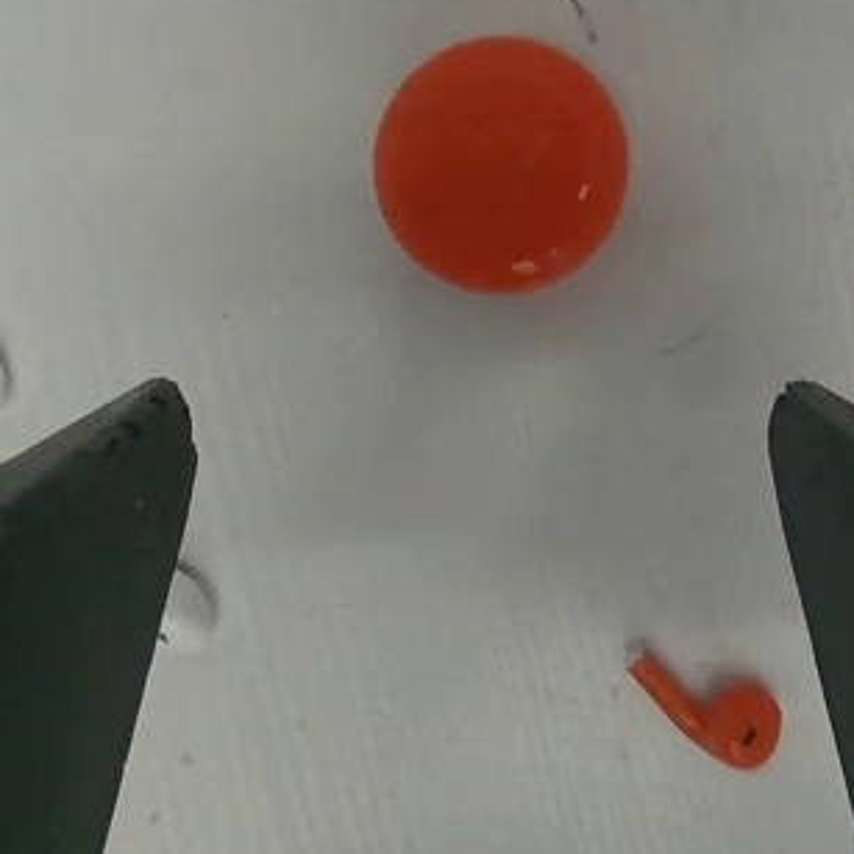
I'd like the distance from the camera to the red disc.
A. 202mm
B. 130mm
A
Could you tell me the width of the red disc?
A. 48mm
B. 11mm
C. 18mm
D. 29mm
A
